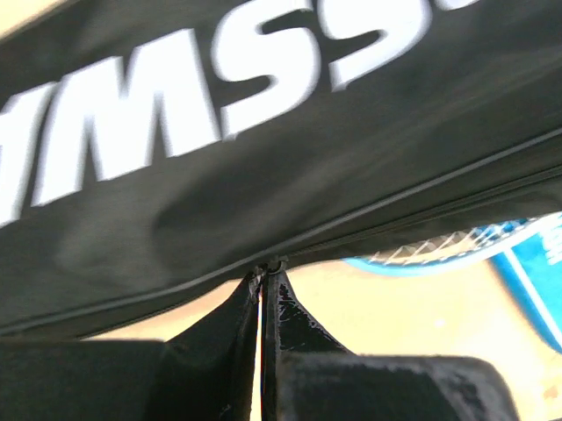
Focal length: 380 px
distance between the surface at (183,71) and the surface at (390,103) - 98 mm
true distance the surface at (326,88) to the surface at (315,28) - 27 mm
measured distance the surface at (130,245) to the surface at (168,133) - 59 mm
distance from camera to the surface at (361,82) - 170 mm
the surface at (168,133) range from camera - 182 mm
